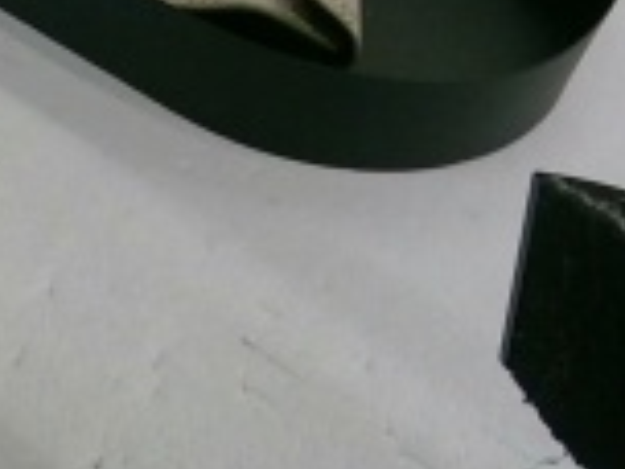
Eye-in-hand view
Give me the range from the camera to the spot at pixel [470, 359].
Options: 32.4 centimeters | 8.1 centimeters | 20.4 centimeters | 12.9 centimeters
20.4 centimeters
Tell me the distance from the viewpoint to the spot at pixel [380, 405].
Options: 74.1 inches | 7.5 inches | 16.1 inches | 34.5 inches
7.5 inches
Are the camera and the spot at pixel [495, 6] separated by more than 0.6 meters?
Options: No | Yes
No
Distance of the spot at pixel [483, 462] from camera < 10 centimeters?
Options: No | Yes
No
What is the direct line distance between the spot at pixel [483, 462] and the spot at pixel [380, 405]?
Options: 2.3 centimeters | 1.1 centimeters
2.3 centimeters
